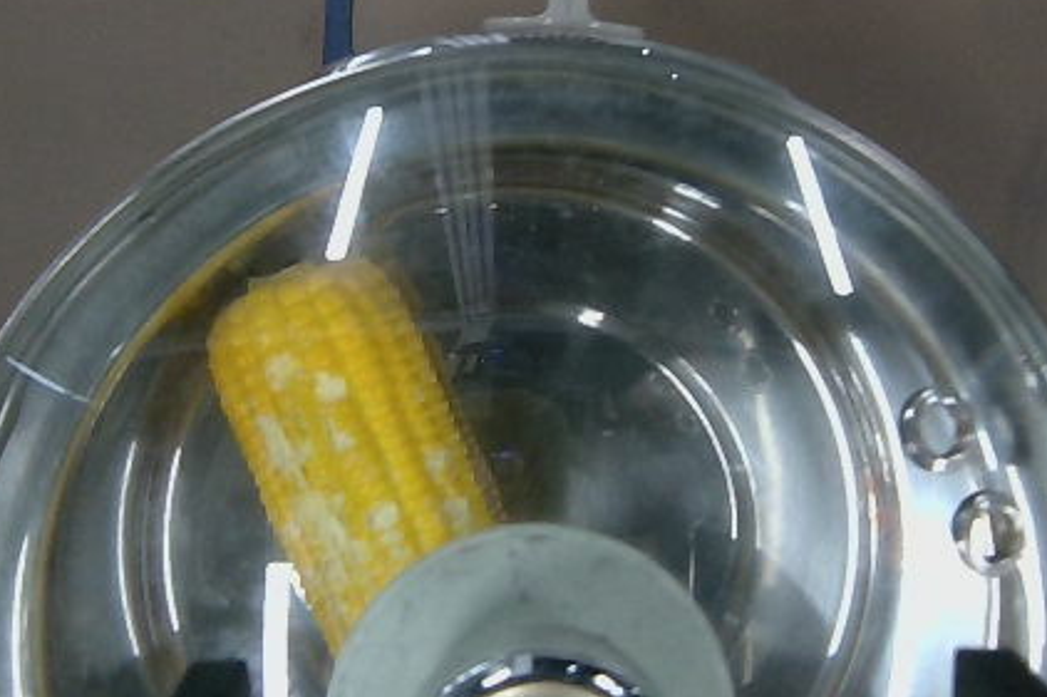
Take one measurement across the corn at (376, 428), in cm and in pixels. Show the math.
Real size: about 4.9 cm
Edge pixels: (258, 485), (449, 395)
Size in pixels = sqrt((449 - 258)^2 + (485 - 395)^2) = 211 px
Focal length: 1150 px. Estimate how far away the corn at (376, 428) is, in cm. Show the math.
Depth = focal length * real size / size in pixels = 1150 * 4.9 / 211 = 26.7 cm
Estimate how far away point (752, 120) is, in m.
0.23
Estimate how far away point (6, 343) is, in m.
0.22
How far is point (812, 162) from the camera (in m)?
0.23
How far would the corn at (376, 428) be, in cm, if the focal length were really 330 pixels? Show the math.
Depth = focal length * real size / size in pixels = 330 * 4.9 / 211 = 7.7 cm
